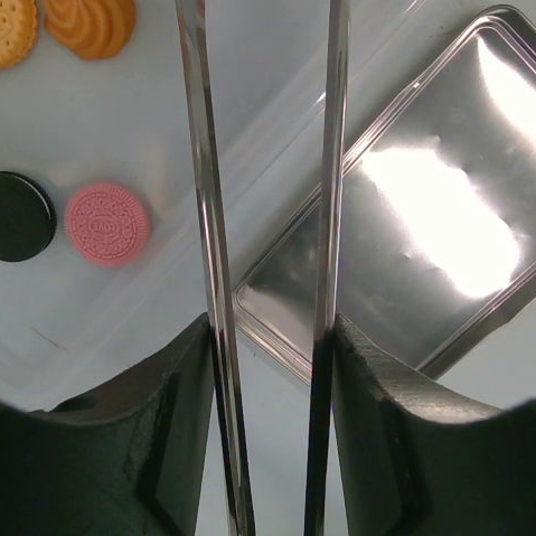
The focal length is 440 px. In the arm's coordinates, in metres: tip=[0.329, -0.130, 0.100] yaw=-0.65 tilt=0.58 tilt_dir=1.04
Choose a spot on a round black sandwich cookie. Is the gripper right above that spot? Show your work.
Round black sandwich cookie: pixel (8, 217)
Spot straight below the gripper: (286, 256)
Gap right in the picture ≈ -0.141 m
Gap up in the picture ≈ 0.023 m
Picture right, in the arm's axes = (cos(yaw), sin(yaw)) = (cos(-0.65), sin(-0.65)) = (0.796, -0.605)
Picture up, in the arm's axes = (-sin(yaw), cos(yaw)) = (0.605, 0.796)
Move = gap right × picture right + gap up × picture up = -0.141 × (0.796, -0.605) + 0.023 × (0.605, 0.796) = (-0.098, 0.104) m
Target = tip + move = (0.329, -0.130) + (-0.098, 0.104) = (0.231, -0.026) m
Length of the move = √((-0.098)² + 0.104²) = 0.143 m
Lined up (within 0.02 m)? 0.143 ≥ 0.02, so no
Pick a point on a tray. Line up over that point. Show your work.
Tray: pixel (488, 178)
Spot straight below the gripper: (286, 256)
Gap right in the picture ≈ 0.099 m
Gap up in the picture ≈ 0.041 m
Picture right, in the arm's axes = (cos(yaw), sin(yaw)) = (cos(-0.65), sin(-0.65)) = (0.796, -0.605)
Picture up, in the arm's axes = (-sin(yaw), cos(yaw)) = (0.605, 0.796)
Move = gap right × picture right + gap up × picture up = 0.099 × (0.796, -0.605) + 0.041 × (0.605, 0.796) = (0.104, -0.027) m
Target = tip + move = (0.329, -0.130) + (0.104, -0.027) = (0.433, -0.157) m
Length of the move = √(0.104² + (-0.027)²) = 0.107 m
Lined up before moving (within 0.02 m)? 0.107 ≥ 0.02, so no
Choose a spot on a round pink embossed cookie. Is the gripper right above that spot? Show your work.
Round pink embossed cookie: pixel (107, 228)
Spot straight below the gripper: (286, 256)
Gap right in the picture ≈ -0.092 m
Gap up in the picture ≈ 0.017 m
Picture right, in the arm's axes = (cos(yaw), sin(yaw)) = (cos(-0.65), sin(-0.65)) = (0.796, -0.605)
Picture up, in the arm's axes = (-sin(yaw), cos(yaw)) = (0.605, 0.796)
Move = gap right × picture right + gap up × picture up = -0.092 × (0.796, -0.605) + 0.017 × (0.605, 0.796) = (-0.063, 0.069) m
Target = tip + move = (0.329, -0.130) + (-0.063, 0.069) = (0.266, -0.061) m
Length of the move = √((-0.063)² + 0.069²) = 0.093 m
Lined up (within 0.02 m)? 0.093 ≥ 0.02, so no
